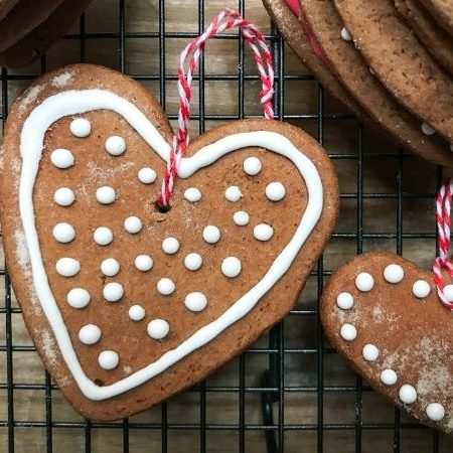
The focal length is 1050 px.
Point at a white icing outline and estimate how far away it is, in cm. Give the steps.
Pixel: (185, 170)
Opposite edges: (22, 182), (291, 261)
Span in pixels = √((291 − 22)² + (261 − 182)²) = 280 px
Physical span ≈ 7.0 cm
Depth = focal length × physical span / span in pixels = 1050 × 7.0 / 280 = 26.2 cm
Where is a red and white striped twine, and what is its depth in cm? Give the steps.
Pixel: (187, 81)
Opposite edges: (157, 203), (250, 22)
Span in pixels = √((250 − 157)² + (203 − 22)²) = 203 px
Physical span ≈ 5.3 cm
Depth = focal length × physical span / span in pixels = 1050 × 5.3 / 203 = 27.4 cm
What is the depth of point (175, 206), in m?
0.262
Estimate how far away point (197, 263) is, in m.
0.262
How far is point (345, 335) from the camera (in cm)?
26.6
